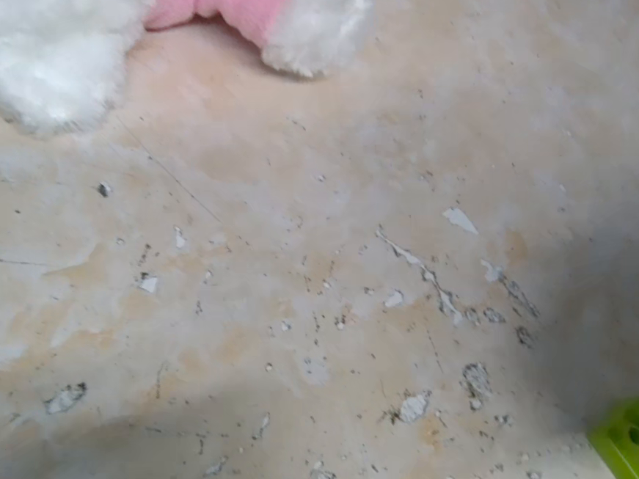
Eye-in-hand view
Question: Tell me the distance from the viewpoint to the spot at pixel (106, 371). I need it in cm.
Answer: 17.1 cm

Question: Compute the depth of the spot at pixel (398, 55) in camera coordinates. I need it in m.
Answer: 0.321 m

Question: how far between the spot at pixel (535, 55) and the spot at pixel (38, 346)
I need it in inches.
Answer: 13.9 in

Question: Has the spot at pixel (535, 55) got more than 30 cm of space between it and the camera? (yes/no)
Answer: yes

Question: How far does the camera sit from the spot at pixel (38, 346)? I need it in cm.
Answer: 16.6 cm

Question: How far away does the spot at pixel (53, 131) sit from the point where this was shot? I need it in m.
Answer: 0.206 m

